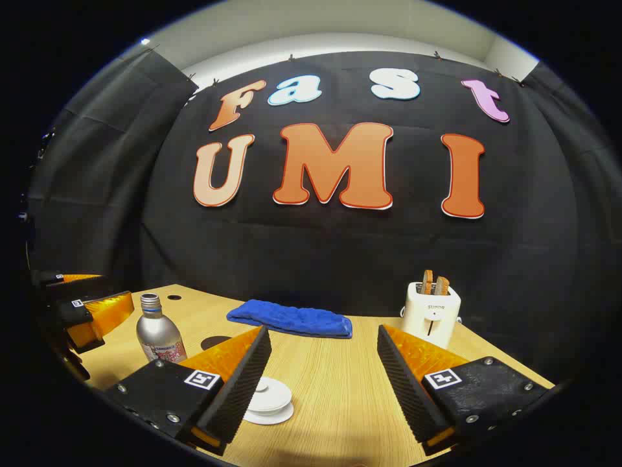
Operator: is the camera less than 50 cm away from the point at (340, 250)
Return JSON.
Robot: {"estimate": false}
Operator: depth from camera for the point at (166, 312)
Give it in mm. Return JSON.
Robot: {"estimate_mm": 483}
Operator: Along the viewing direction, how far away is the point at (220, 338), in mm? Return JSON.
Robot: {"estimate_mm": 415}
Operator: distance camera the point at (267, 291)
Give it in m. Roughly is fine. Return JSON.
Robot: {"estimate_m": 0.67}
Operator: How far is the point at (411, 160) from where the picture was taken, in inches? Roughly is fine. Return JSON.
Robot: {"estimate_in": 21}
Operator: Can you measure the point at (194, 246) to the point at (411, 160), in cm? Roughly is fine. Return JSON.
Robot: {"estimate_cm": 85}
